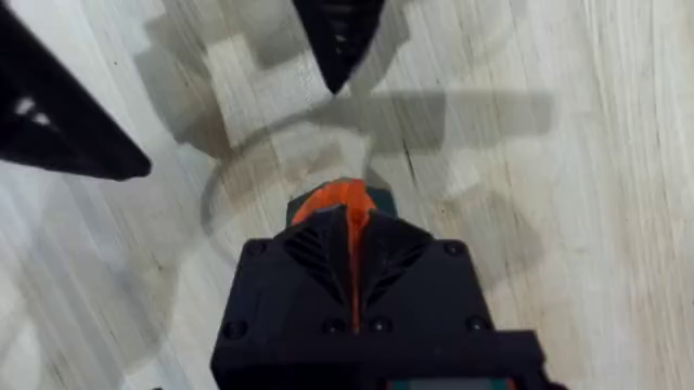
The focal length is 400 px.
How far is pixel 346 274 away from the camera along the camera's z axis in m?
0.16

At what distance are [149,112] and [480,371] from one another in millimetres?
274

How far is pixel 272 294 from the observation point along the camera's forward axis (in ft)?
0.46

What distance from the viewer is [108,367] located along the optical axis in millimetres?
335

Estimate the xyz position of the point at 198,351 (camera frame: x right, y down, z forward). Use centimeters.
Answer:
(-12.7, 13.5, 32.9)

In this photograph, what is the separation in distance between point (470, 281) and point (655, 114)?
22.7 cm

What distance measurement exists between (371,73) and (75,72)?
209 millimetres

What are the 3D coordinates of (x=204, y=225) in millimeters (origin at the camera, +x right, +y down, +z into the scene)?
(-113, 28, 303)

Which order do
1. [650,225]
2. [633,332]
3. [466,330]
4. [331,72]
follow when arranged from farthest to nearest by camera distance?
[633,332] → [650,225] → [331,72] → [466,330]

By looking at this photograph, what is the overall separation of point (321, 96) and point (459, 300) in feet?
0.60

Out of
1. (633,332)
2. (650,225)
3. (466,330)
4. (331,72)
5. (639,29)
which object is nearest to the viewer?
(466,330)

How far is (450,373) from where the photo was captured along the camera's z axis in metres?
0.11

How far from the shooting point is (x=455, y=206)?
29.3cm

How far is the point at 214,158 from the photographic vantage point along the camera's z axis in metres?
0.29

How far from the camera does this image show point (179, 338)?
12.85 inches

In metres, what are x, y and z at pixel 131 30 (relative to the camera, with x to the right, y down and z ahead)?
(-0.151, -0.109, 0.272)

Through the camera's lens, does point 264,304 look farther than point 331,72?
No

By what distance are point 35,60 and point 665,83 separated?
0.35m

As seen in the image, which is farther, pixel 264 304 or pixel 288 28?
pixel 288 28

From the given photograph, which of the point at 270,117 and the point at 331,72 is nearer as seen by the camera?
the point at 331,72

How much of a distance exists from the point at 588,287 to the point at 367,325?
25.5 cm

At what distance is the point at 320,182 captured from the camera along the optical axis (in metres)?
0.29

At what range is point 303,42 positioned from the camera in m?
0.27
